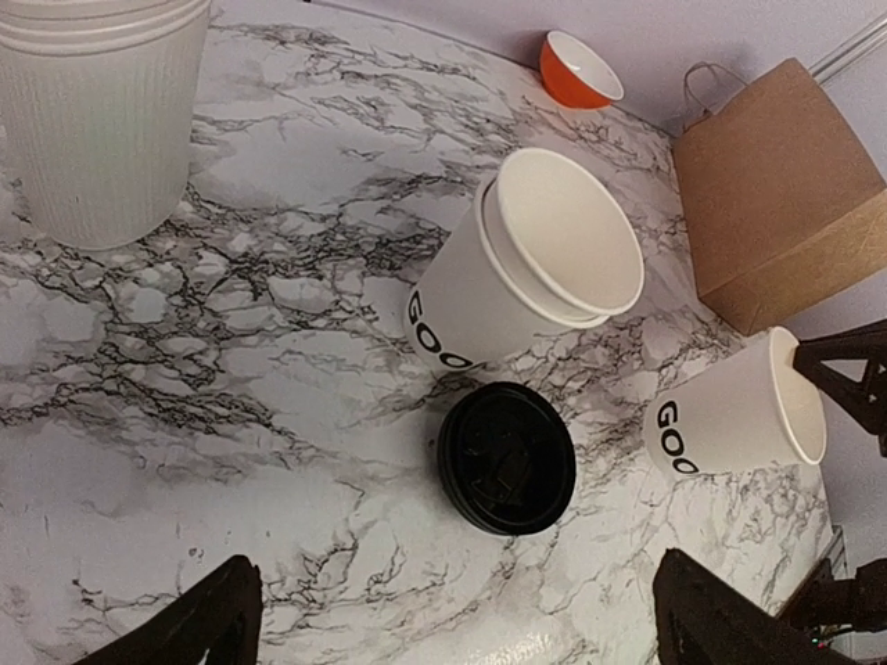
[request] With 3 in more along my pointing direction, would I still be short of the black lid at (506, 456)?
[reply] Yep.
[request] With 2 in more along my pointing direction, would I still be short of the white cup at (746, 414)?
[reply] Yep.
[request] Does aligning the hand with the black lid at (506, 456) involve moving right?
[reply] Yep.
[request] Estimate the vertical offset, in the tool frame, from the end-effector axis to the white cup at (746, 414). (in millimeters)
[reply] 44 mm down.
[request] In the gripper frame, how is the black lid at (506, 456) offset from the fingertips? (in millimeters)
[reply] 31 mm right; 85 mm down; 153 mm forward.
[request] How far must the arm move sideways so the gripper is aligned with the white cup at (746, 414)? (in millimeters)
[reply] 163 mm right.
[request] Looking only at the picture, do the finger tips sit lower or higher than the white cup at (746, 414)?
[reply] Lower.
